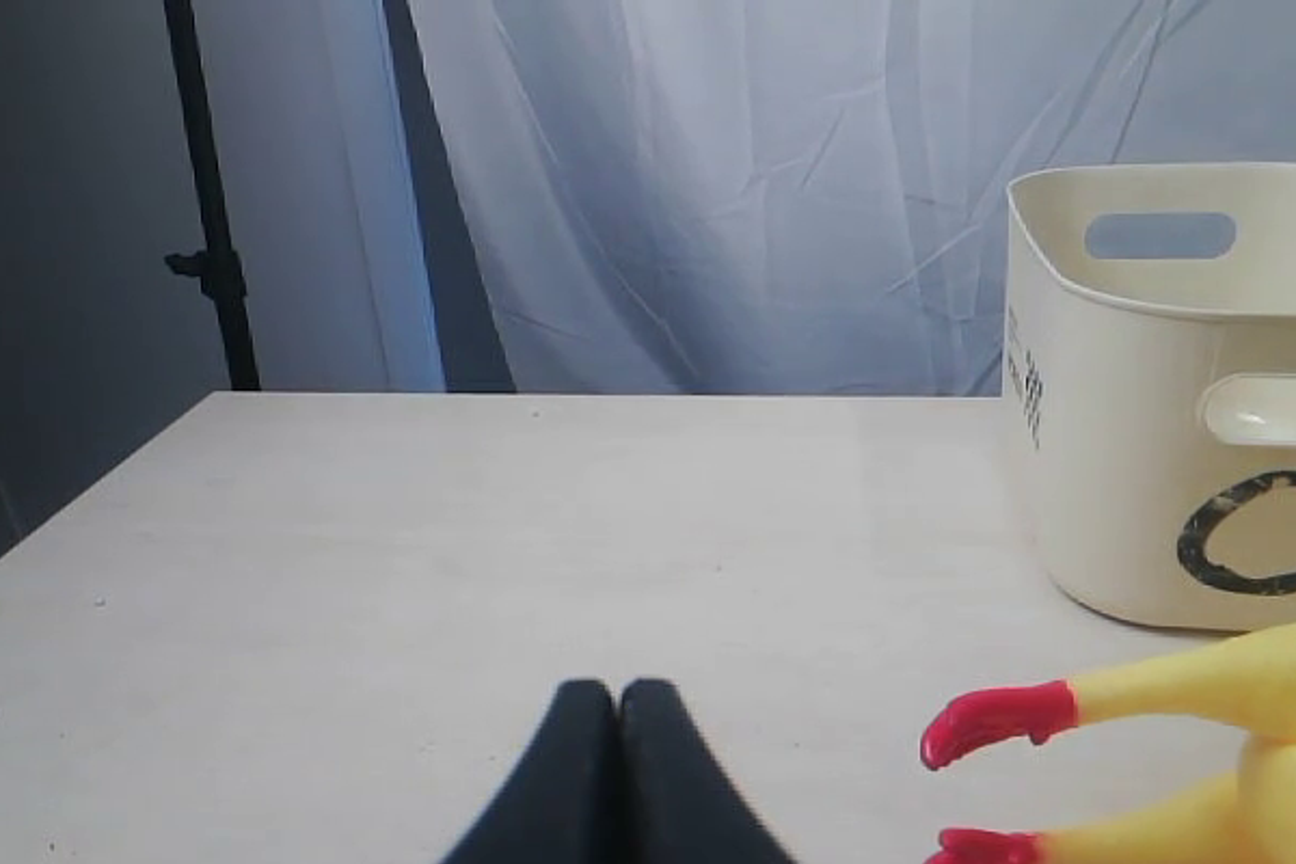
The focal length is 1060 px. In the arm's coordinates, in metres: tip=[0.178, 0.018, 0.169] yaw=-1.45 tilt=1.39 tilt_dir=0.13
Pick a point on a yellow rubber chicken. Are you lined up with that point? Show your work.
Yellow rubber chicken: at (1232, 826)
Spot straight below the gripper: below the image
Offset right in the image ~ 0.175 m
Offset up in the image ~ 0.132 m
Image right, in the arm's axes = (cos(yaw), sin(yaw)) = (cos(-1.45), sin(-1.45)) = (0.121, -0.993)
Image up, in the arm's axes = (-sin(yaw), cos(yaw)) = (0.993, 0.121)
Move = offset right * image right + offset up * image up = 0.175 * (0.121, -0.993) + 0.132 * (0.993, 0.121) = (0.152, -0.158) m
Target = tip + move = (0.178, 0.018) + (0.152, -0.158) = (0.330, -0.140) m
Distance to move = sqrt(0.152**2 + (-0.158)**2) = 0.219 m
Lined up (within 0.02 m)? 0.219 >= 0.02, so no
